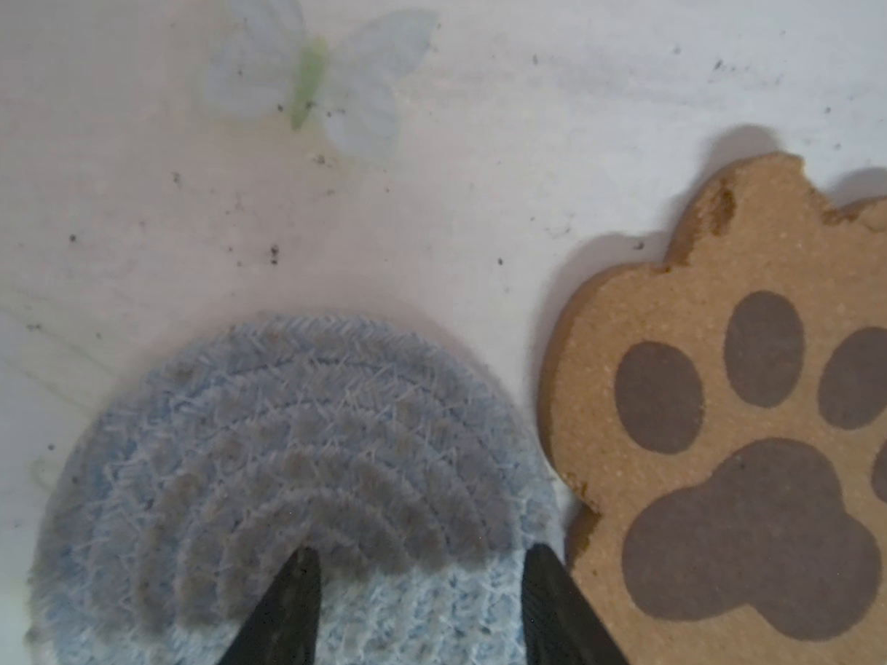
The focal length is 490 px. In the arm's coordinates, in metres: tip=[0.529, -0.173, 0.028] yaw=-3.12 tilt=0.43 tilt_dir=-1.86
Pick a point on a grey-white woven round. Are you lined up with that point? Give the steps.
Grey-white woven round: pixel (317, 431)
Spot straight below the gripper: (414, 562)
Error right in the picture ≈ -0.019 m
Error up in the picture ≈ 0.027 m
Picture right, in the arm's axes = (cos(yaw), sin(yaw)) = (cos(-3.12), sin(-3.12)) = (-1.000, -0.022)
Picture up, in the arm's axes = (-sin(yaw), cos(yaw)) = (0.022, -1.000)
Move = error right × picture right + error up × picture up = -0.019 × (-1.000, -0.022) + 0.027 × (0.022, -1.000) = (0.020, -0.027) m
New position = tip + move = (0.529, -0.173) + (0.020, -0.027) = (0.549, -0.200) m
Length of the move = √(0.020² + (-0.027)²) = 0.034 m
Lined up (within 0.02 m)? 0.034 ≥ 0.02, so no
